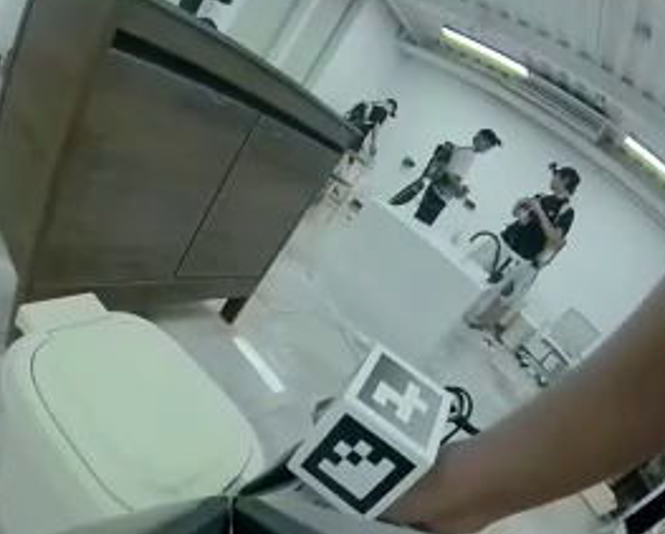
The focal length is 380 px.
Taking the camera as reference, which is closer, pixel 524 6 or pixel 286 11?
pixel 524 6

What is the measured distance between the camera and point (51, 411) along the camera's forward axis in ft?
0.840

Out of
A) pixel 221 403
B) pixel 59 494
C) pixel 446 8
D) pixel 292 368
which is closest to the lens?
pixel 59 494

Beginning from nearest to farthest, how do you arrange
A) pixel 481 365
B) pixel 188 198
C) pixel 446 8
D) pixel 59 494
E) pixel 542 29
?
pixel 59 494 < pixel 188 198 < pixel 481 365 < pixel 542 29 < pixel 446 8

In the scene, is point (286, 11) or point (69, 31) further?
point (286, 11)

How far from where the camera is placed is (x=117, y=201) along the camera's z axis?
0.634 m

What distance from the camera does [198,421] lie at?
0.361 metres

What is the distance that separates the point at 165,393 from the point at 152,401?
0.068 ft

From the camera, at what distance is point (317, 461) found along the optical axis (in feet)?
0.717

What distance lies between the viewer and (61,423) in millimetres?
254

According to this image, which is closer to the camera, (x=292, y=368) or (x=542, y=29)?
(x=292, y=368)

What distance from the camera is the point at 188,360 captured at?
1.411ft

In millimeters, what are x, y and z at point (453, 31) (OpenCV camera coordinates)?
(1530, -2778, 4378)

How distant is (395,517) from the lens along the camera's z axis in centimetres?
23.7

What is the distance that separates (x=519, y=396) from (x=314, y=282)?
230.1cm

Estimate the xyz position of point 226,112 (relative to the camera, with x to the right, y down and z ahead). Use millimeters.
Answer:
(-193, -304, 706)

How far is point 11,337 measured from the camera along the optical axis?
2.028 feet

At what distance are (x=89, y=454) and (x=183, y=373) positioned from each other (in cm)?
16.2

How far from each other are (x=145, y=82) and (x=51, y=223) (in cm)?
29.0

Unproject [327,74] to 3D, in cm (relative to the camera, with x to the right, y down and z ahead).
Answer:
(1.3, -254.2, 495.9)

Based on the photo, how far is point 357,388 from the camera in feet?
0.732

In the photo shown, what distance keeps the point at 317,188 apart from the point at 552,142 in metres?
4.884

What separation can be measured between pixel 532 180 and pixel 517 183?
19.4cm
